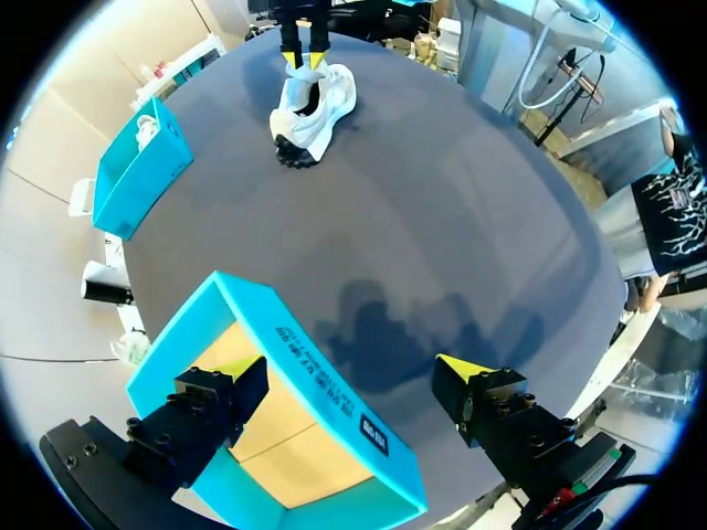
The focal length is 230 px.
The range from the camera to pixel [433, 396] is 30.4 cm.
Of pixel [285, 426] and pixel [400, 116], the lower depth value goes to pixel [285, 426].
The depth of pixel [529, 129] is 88.4 cm.
